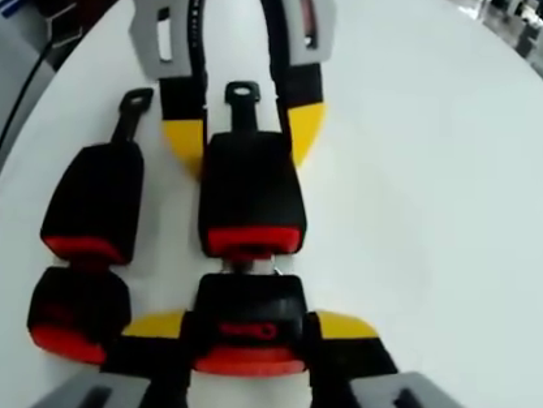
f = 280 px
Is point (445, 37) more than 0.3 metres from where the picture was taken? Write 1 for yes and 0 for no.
1
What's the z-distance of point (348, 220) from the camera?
0.166 metres
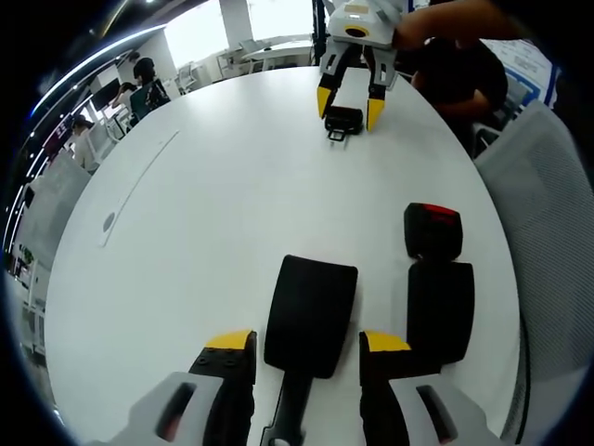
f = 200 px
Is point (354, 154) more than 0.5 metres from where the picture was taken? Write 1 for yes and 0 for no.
0
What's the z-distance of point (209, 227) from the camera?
0.187 metres
